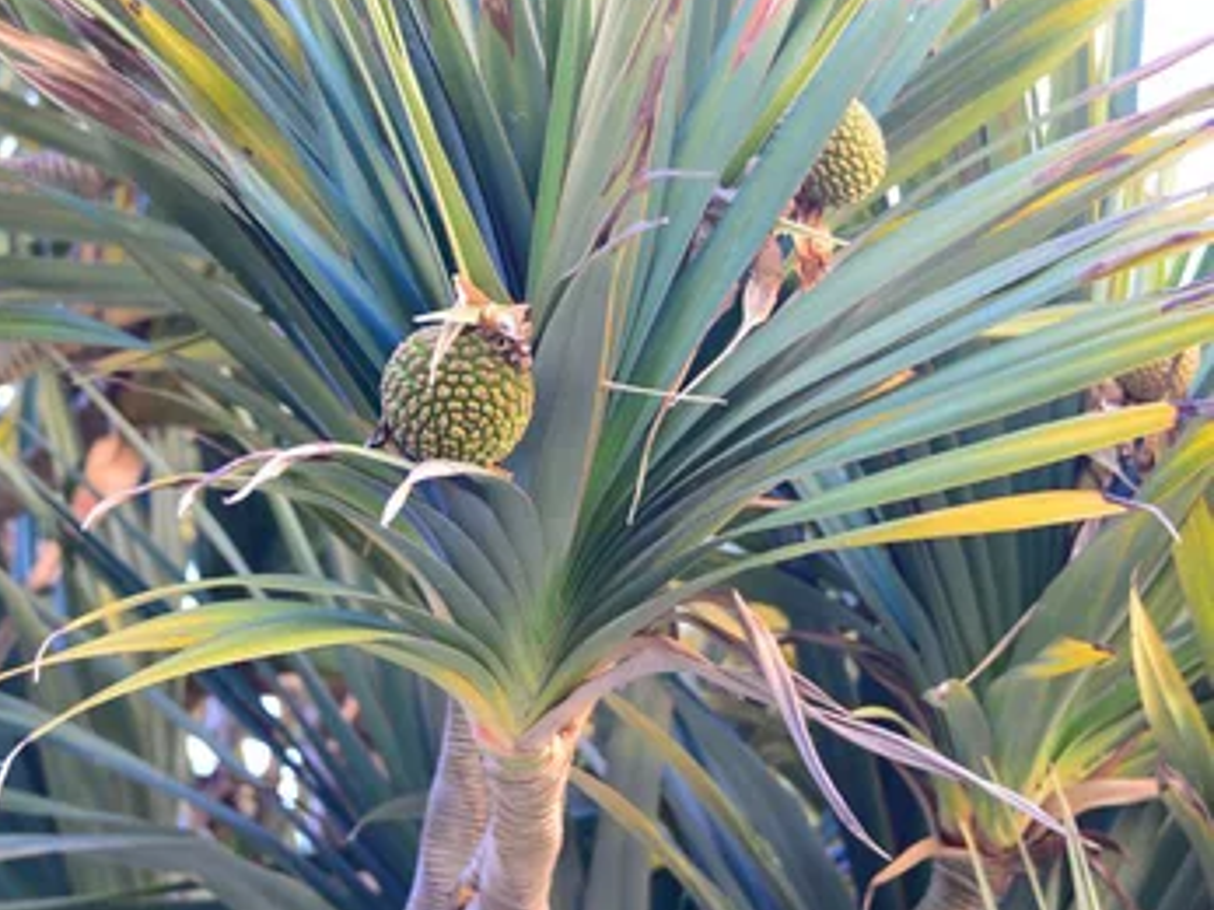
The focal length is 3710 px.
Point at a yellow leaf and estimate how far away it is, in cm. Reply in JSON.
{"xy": [984, 519], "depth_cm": 354.5}
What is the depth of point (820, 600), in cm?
460.9
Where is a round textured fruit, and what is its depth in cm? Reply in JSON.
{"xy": [460, 397], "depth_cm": 346.3}
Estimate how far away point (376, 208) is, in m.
3.76
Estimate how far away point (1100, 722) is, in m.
4.28
